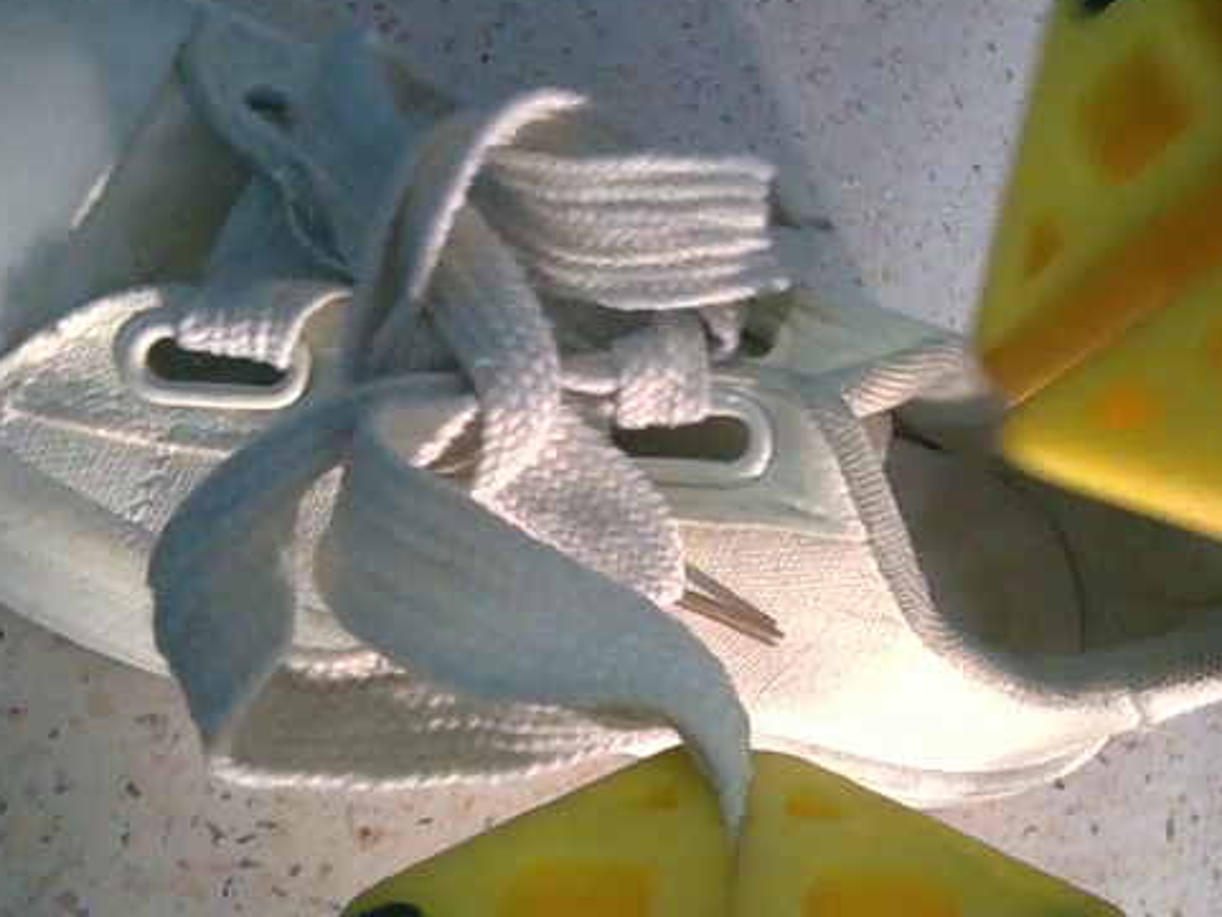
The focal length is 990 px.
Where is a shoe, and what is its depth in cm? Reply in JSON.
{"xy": [405, 417], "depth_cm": 9.6}
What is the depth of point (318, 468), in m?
0.091
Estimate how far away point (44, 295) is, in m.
0.125
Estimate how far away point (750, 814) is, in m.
0.076
